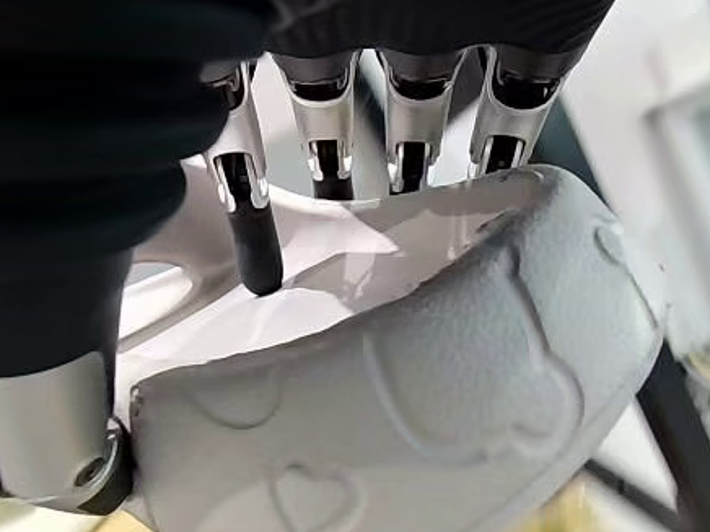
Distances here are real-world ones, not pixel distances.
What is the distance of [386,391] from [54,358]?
0.04 m

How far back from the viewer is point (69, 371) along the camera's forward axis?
0.226 feet

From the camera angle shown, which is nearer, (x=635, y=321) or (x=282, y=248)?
(x=635, y=321)

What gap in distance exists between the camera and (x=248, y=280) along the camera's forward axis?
0.16 meters

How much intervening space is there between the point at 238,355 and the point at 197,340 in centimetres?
8.7

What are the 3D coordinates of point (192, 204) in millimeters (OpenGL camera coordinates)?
(-51, 19, -167)

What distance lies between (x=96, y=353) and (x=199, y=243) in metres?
0.11

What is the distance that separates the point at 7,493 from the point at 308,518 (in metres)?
0.04

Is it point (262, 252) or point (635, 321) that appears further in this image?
point (262, 252)

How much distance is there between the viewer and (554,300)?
0.08 m

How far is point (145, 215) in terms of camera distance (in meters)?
0.06

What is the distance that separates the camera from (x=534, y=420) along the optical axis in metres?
0.08

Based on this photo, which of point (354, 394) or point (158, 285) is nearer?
point (354, 394)

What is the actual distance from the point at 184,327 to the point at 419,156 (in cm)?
9.4

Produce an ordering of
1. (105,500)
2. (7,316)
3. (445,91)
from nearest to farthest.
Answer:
(7,316)
(105,500)
(445,91)

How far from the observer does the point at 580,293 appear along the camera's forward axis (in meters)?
0.08

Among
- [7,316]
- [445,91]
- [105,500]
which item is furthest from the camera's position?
[445,91]

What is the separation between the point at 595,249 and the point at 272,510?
0.222 feet

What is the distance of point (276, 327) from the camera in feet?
0.51

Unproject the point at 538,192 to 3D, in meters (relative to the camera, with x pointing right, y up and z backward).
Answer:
(0.032, 0.013, -0.090)

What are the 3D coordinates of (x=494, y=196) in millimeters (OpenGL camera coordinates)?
(33, 16, -121)

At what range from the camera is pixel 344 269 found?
0.15m

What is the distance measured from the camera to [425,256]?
13.5cm
